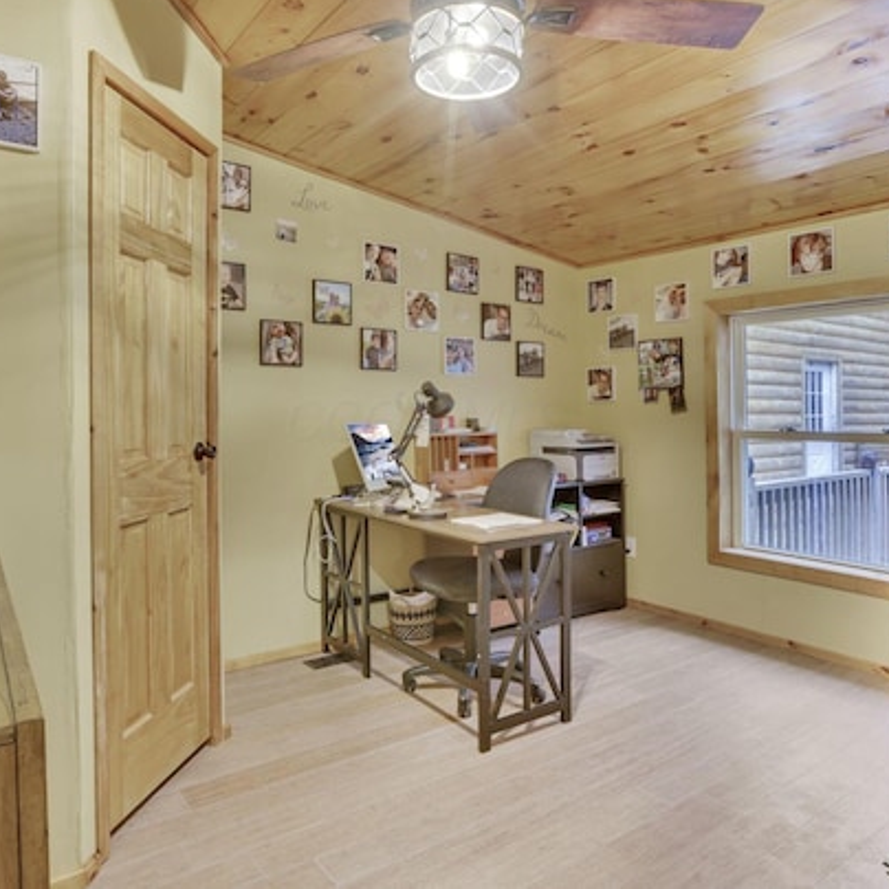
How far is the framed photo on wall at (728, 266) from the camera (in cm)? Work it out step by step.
Opposite edges: (731, 245), (731, 288)
Actual size ≈ 23.0 cm
Size in pixels = 288 - 245 = 43 px
Focal length ≈ 680 px
Distance from the camera = focal length · actual size / size in pixels = 680 · 23.0 / 43 = 363.7 cm
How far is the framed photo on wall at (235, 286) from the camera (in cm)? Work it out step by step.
Opposite edges: (232, 261), (232, 311)
Actual size ≈ 23.5 cm
Size in pixels = 311 - 261 = 50 px
Distance from the camera = focal length · actual size / size in pixels = 680 · 23.5 / 50 = 319.6 cm
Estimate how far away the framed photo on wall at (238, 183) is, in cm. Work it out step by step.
Opposite edges: (235, 162), (235, 211)
Actual size ≈ 23.1 cm
Size in pixels = 211 - 162 = 49 px
Distance from the camera = focal length · actual size / size in pixels = 680 · 23.1 / 49 = 320.6 cm
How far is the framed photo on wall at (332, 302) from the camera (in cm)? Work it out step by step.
Opposite edges: (332, 280), (332, 325)
Actual size ≈ 23.1 cm
Size in pixels = 325 - 280 = 45 px
Distance from the camera = focal length · actual size / size in pixels = 680 · 23.1 / 45 = 349.1 cm
